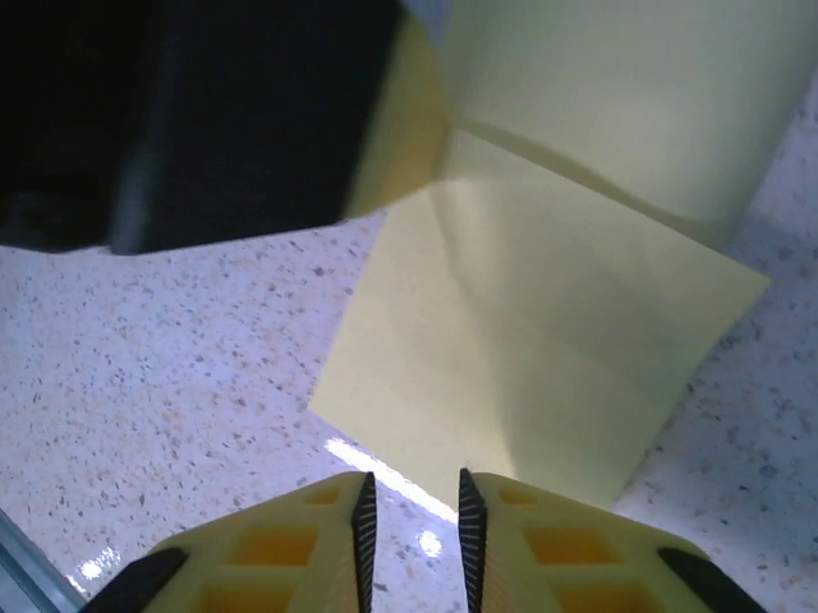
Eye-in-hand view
To fit around the paper at (529, 325), the fingers should spread 10.2 centimeters.
The paper at (529, 325) appears at a camera distance of 14.8 centimeters.
